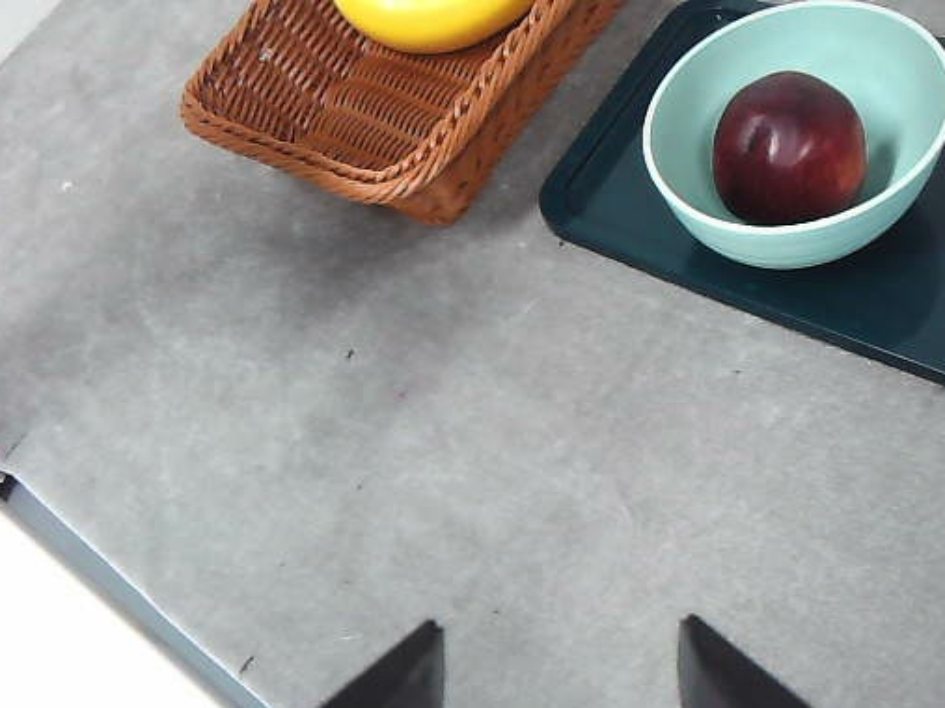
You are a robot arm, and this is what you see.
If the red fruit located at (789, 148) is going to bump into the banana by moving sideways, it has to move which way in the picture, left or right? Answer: Left
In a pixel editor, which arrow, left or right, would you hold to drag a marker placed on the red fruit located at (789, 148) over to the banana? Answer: Left
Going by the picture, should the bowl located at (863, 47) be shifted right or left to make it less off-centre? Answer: Left
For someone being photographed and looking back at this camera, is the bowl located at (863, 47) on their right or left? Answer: Left
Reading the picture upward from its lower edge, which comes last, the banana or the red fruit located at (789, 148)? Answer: The banana
